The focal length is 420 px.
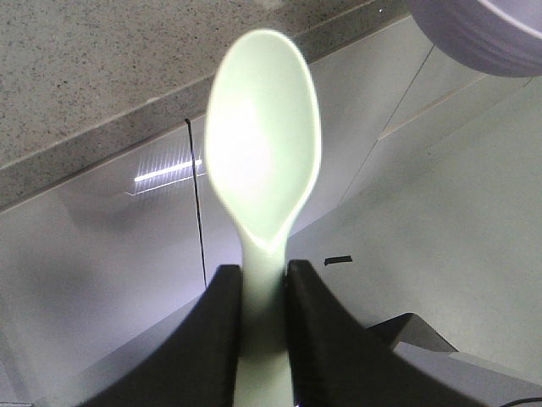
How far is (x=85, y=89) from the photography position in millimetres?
319

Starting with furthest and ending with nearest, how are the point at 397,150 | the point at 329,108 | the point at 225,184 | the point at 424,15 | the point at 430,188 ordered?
the point at 430,188
the point at 397,150
the point at 329,108
the point at 424,15
the point at 225,184

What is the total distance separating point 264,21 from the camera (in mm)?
373

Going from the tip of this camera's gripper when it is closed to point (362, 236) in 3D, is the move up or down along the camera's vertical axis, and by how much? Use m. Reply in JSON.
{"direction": "down", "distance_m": 0.117}

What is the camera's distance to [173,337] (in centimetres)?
8.1

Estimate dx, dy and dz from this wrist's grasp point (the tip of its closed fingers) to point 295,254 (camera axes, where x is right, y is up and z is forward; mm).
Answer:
(98, -163, 1066)

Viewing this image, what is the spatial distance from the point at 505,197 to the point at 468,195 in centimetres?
11.8

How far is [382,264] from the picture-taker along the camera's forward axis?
47.37 inches

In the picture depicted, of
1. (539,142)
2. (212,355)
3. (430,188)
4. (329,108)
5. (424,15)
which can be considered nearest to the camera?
(212,355)

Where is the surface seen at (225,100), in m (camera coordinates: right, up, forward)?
(-0.011, 0.026, 0.126)

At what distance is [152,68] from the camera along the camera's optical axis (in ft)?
1.101

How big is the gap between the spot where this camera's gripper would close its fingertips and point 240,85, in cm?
6.1

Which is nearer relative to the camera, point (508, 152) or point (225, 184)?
point (225, 184)

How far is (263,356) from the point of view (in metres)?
0.111

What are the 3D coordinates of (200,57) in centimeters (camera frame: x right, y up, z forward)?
(-5.1, 10.8, 34.7)

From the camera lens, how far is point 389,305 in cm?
115.1

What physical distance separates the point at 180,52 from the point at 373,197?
1.046m

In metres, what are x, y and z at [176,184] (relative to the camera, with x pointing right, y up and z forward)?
(-0.089, 0.003, 0.438)

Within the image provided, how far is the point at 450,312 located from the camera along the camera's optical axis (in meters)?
1.156

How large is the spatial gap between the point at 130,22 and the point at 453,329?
3.710ft

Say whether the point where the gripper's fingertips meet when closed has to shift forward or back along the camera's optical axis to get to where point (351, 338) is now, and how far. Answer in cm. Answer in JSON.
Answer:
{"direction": "back", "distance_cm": 4.2}

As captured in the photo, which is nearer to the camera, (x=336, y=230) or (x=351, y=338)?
(x=351, y=338)

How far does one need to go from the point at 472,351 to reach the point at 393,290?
0.245m

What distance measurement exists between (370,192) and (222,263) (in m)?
0.700

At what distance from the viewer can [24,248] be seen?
0.365 m

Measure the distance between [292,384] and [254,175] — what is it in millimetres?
59

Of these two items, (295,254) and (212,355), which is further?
(295,254)
